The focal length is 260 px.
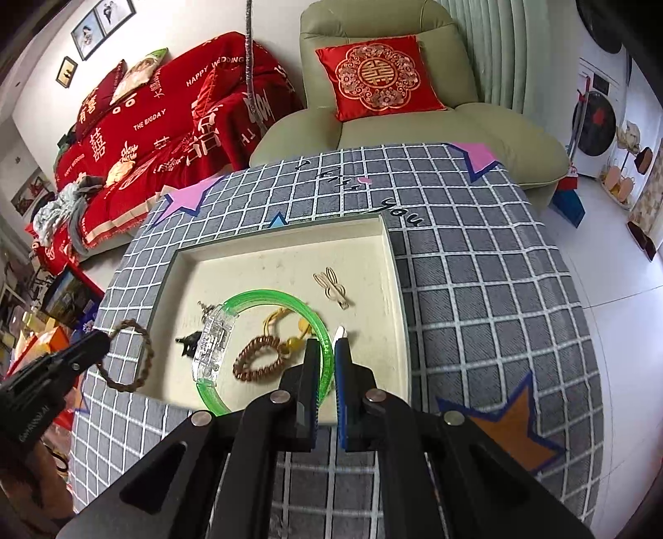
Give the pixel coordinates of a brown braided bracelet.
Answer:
(136, 358)

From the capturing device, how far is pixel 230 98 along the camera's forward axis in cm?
72.6

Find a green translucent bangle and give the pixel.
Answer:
(265,300)

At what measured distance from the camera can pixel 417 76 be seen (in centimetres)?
66.0

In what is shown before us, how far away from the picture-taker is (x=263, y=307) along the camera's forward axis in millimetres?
276

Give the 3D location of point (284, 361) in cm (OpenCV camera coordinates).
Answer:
(-3.7, 7.3, 23.0)

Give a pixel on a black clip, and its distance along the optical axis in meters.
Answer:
(188, 342), 0.255 meters

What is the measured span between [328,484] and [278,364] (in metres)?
0.122

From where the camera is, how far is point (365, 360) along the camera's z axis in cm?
22.3

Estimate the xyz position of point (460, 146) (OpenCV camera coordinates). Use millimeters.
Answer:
(261, -262, 386)

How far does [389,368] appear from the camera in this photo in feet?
0.704

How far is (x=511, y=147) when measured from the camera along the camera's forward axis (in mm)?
487

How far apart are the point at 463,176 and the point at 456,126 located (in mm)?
465

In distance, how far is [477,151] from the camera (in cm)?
36.8

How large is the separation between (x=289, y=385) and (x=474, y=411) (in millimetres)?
185

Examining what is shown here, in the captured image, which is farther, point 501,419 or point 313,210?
point 313,210

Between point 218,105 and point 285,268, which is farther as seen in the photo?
point 218,105

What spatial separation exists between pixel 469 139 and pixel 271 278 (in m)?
0.675

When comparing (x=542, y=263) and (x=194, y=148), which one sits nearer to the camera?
(x=542, y=263)

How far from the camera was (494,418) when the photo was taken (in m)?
0.165
